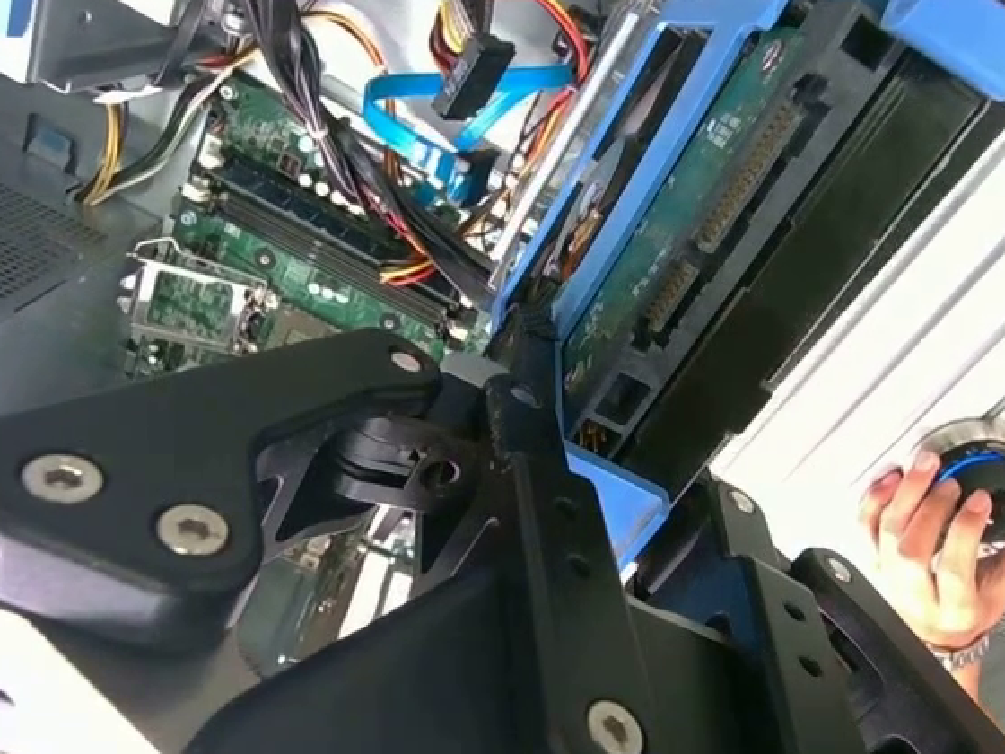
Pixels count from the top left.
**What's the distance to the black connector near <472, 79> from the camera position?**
189 millimeters

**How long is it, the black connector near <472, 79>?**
24 millimeters

